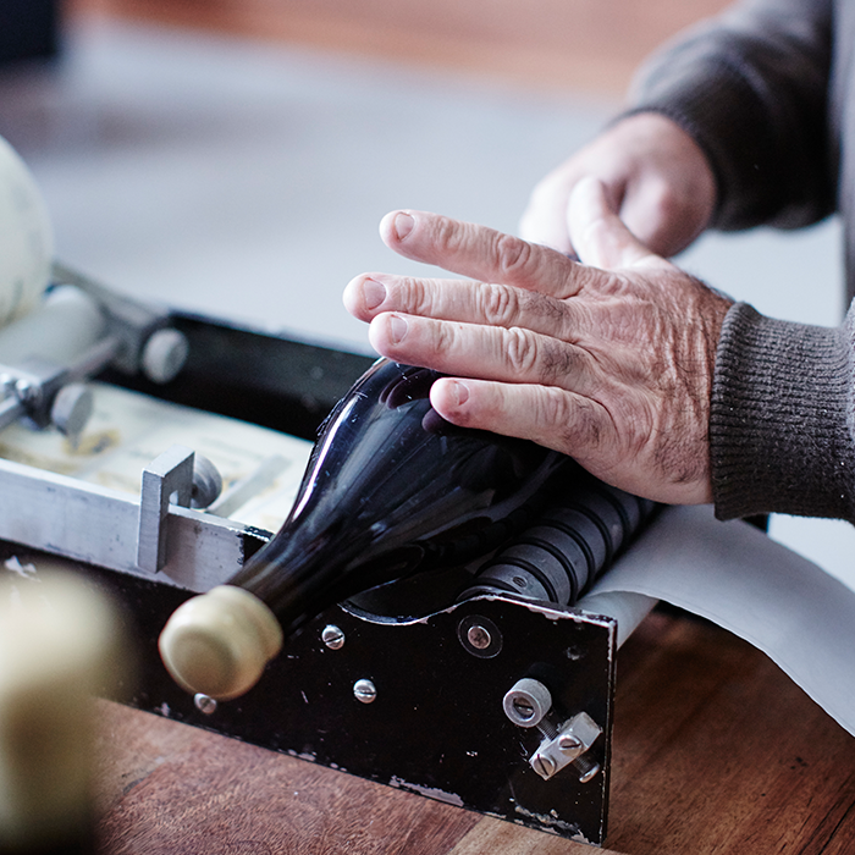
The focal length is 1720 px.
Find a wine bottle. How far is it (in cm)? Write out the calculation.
Pixel: (359, 524)
Edges: (169, 671), (489, 432)
Span in pixels = sqrt((489 - 169)^2 + (671 - 432)^2) = 399 px
Actual span: about 15.5 cm
Depth = focal length * actual span / span in pixels = 1720 * 15.5 / 399 = 66.8 cm
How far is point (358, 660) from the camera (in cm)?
67.4
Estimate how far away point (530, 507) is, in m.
0.700
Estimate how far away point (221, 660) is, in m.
0.538
